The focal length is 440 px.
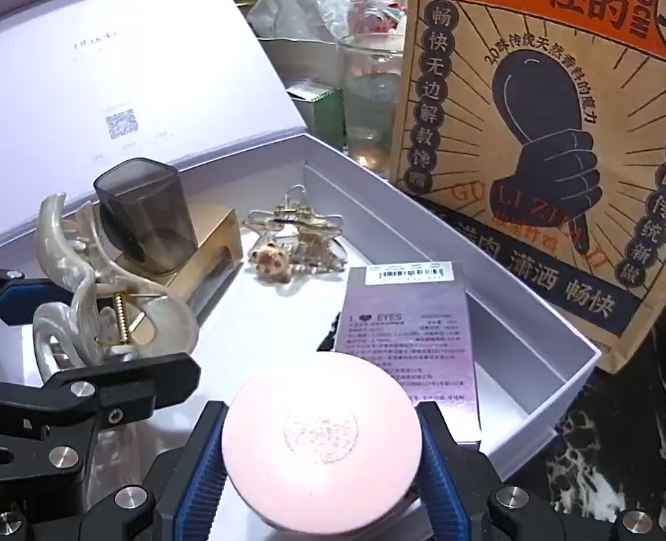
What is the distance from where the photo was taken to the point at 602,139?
0.488ft

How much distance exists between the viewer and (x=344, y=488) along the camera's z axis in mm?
91

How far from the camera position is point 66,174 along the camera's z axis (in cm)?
22.1

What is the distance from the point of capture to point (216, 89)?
0.266 meters

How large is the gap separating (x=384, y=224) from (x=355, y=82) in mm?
147

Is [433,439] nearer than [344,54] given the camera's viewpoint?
Yes

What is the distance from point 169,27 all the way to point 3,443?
30.1 cm

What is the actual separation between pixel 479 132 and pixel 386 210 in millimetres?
67

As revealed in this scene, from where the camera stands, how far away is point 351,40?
0.307 meters

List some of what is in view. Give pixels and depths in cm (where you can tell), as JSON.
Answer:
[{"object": "open lavender gift box", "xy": [567, 379]}, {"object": "round pink compact", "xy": [321, 447], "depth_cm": 9.8}, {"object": "tall brown paper bag", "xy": [582, 79], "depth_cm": 14.2}]

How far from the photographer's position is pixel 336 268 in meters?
0.254

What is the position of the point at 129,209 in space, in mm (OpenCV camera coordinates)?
(-83, -26, 165)

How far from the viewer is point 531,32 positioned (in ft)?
0.477

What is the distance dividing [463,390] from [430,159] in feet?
0.390

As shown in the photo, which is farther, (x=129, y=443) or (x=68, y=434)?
(x=129, y=443)

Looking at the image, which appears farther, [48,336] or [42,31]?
[42,31]

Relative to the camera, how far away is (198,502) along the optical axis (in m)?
0.079

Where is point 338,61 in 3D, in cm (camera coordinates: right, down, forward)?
(0.5, -15.4, 30.0)
